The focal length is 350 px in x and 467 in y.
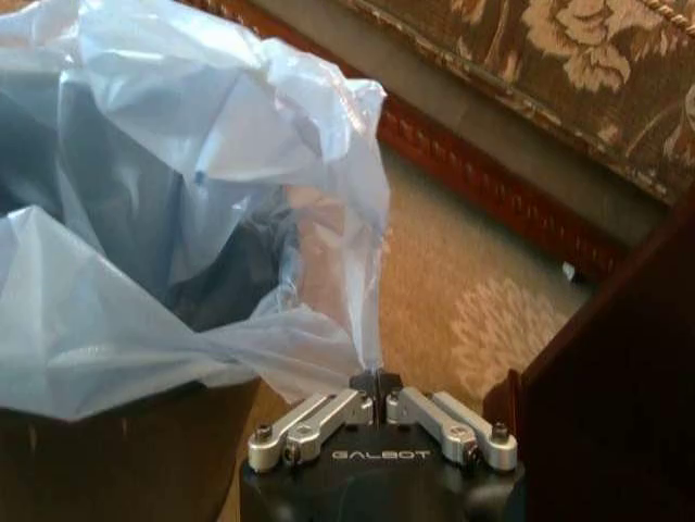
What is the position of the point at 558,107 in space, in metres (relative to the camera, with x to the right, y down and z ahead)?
(0.350, -0.204, 0.592)

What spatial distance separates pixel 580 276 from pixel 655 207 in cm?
22.3

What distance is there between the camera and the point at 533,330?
724 millimetres

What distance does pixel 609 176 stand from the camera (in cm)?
69.8

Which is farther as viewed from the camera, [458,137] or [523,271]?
[523,271]

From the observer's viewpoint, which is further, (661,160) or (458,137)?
(458,137)

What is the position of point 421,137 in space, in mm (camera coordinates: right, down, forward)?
(152, -210, 756)

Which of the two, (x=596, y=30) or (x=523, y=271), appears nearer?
(x=596, y=30)

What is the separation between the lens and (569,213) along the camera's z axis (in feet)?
2.49

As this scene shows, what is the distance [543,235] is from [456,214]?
19.6cm

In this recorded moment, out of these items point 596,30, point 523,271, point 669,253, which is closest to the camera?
point 669,253

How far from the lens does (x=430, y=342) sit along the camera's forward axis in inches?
24.07

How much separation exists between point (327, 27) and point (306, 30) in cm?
4.8

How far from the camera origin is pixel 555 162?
71.6 centimetres

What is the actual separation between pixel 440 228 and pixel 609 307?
1.385 ft

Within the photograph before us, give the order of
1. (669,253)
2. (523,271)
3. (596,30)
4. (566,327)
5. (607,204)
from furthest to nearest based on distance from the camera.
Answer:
(523,271), (607,204), (596,30), (566,327), (669,253)

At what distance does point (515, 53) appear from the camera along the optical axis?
57.9 cm

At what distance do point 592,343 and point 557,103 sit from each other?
319 mm

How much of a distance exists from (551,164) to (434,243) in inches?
10.27

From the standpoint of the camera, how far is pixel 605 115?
58.1cm

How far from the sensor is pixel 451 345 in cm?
62.2

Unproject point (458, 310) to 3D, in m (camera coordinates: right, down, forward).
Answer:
(0.208, 0.060, 0.681)

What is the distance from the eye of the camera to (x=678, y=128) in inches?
22.35
